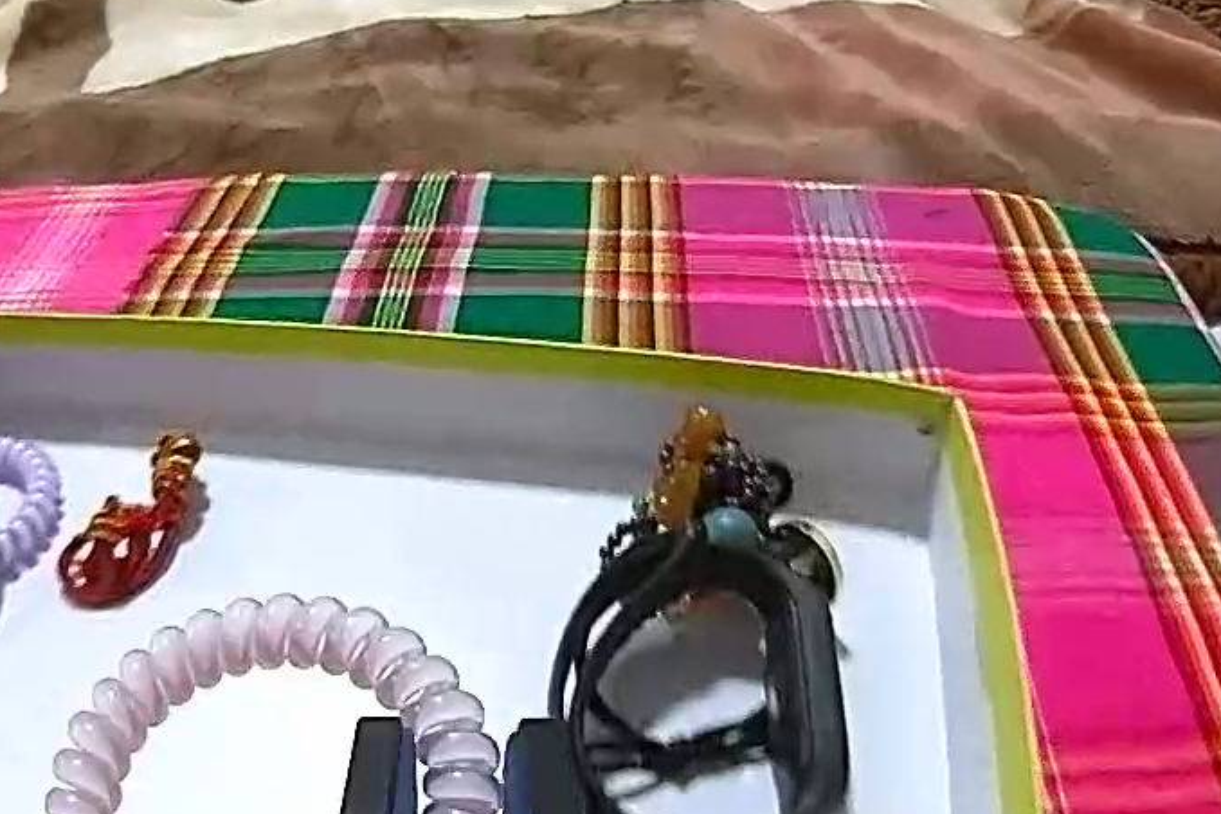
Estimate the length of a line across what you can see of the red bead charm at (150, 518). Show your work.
Physical size ≈ 4.6 cm
Edges: (73, 606), (202, 460)
Apparent size = √((202 - 73)² + (606 - 460)²) = 195 px
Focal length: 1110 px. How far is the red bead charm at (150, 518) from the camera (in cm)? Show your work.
Distance from the camera = focal length · physical size / apparent size = 1110 · 4.6 / 195 = 26.2 cm
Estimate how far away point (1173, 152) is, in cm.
51.7
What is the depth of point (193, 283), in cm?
34.9
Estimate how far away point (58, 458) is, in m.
0.286
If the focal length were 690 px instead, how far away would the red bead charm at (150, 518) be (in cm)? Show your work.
Distance from the camera = focal length · physical size / apparent size = 690 · 4.6 / 195 = 16.3 cm
